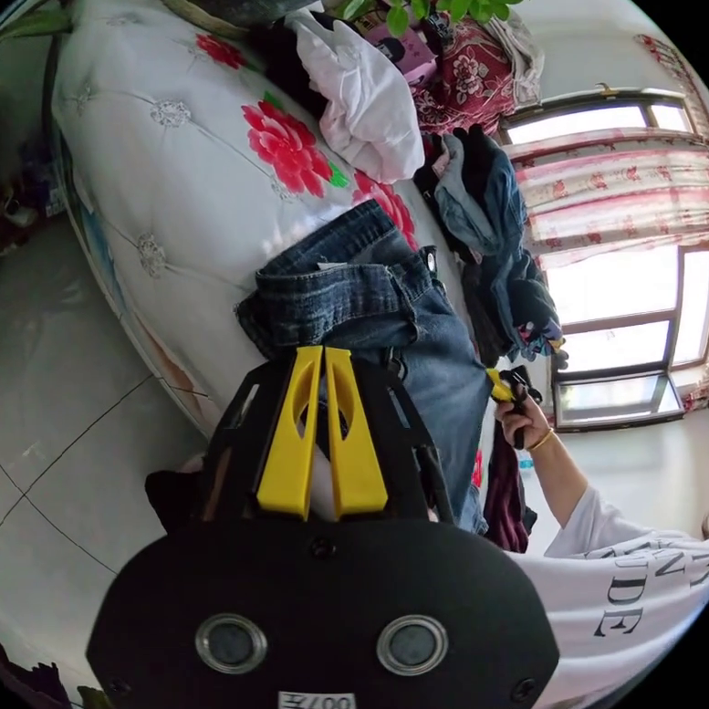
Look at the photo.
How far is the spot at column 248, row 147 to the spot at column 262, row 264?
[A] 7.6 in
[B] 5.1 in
[B]
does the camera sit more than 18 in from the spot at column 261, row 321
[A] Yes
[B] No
[B]
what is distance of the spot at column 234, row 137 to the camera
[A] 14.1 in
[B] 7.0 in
[B]
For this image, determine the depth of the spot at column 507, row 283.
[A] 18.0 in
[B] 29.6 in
[B]
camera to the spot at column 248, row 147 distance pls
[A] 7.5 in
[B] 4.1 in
[A]
